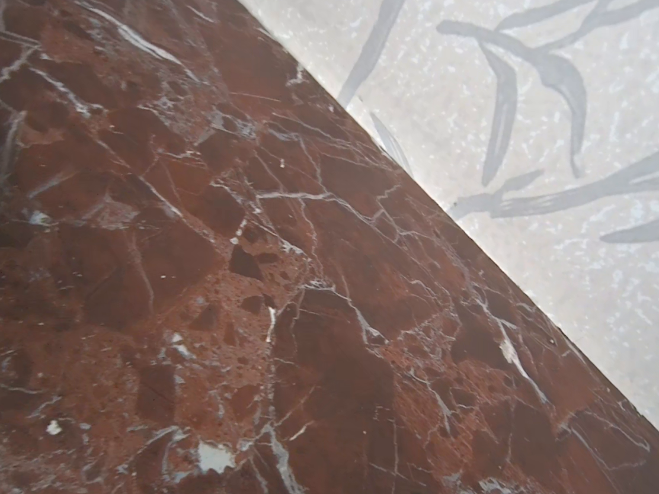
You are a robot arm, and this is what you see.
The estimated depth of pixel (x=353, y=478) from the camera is 24 centimeters.
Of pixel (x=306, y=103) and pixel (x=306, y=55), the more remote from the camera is pixel (x=306, y=55).
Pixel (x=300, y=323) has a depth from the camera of 29 centimeters.
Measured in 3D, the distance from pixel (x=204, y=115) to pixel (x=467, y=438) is 35 centimeters.
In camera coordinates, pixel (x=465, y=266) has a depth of 44 centimeters.
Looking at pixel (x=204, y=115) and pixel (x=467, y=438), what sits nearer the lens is pixel (x=467, y=438).
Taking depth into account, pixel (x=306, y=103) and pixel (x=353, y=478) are 38 centimeters apart.
